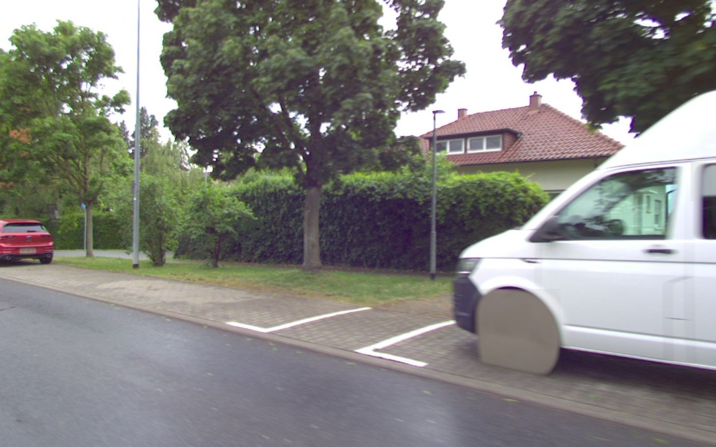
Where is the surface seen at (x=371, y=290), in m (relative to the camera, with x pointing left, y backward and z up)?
(-0.27, -10.15, -1.30)

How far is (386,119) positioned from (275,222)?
8923mm

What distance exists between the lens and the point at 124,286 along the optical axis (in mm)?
10363

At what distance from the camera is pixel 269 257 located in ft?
62.1

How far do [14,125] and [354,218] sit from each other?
1397 centimetres

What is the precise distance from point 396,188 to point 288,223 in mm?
4654

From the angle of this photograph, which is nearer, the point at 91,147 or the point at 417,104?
the point at 417,104

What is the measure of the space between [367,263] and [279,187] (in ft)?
13.5

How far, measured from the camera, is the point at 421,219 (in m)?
15.6

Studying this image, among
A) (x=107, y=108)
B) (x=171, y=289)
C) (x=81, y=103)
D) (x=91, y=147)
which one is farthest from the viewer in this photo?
(x=107, y=108)

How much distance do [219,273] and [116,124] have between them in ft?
36.7

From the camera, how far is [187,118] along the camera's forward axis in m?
10.3

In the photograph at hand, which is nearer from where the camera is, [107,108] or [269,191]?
[269,191]

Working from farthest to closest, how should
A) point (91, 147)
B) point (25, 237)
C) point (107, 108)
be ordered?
1. point (107, 108)
2. point (91, 147)
3. point (25, 237)

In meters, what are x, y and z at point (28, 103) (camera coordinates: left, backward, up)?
(12.01, -17.72, 4.27)

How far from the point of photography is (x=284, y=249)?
59.2 ft

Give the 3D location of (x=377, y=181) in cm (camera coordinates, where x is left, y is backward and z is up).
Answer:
(-59, -1547, 124)

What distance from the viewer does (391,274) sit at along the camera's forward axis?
14.4 meters

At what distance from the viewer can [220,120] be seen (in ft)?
32.1

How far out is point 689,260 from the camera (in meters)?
4.01

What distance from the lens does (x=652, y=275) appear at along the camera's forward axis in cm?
413

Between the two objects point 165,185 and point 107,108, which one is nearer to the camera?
point 165,185

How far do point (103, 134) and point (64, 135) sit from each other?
127cm
